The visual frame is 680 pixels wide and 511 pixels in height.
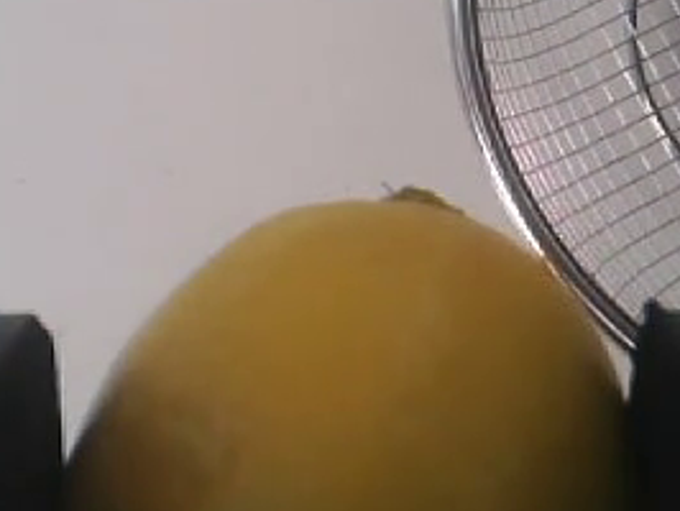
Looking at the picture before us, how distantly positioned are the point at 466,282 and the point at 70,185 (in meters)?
0.23

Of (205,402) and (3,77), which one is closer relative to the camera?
(205,402)

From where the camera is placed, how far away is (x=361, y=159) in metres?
0.32

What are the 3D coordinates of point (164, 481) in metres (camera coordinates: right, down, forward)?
(-0.014, 0.017, 0.102)

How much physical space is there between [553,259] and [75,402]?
13.2cm

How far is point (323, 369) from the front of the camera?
0.10m

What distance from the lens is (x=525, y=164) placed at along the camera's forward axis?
1.051 ft

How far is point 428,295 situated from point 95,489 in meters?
0.03

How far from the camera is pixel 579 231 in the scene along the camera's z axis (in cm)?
32.1

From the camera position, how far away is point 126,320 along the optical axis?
0.32 meters

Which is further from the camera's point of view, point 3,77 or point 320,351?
point 3,77

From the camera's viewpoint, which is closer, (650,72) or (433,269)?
(433,269)

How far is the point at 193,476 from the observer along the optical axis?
3.98 inches

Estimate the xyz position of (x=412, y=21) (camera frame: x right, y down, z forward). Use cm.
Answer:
(1.9, -6.1, 32.4)

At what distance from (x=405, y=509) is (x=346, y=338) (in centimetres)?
1.4

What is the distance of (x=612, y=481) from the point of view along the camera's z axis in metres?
0.11

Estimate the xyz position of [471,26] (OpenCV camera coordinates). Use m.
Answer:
(0.027, -0.046, 0.253)

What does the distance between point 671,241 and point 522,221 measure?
0.08 meters

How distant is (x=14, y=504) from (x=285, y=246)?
0.03 m

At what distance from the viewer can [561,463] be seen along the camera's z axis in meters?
0.11

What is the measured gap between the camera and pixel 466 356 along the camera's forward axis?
105 mm
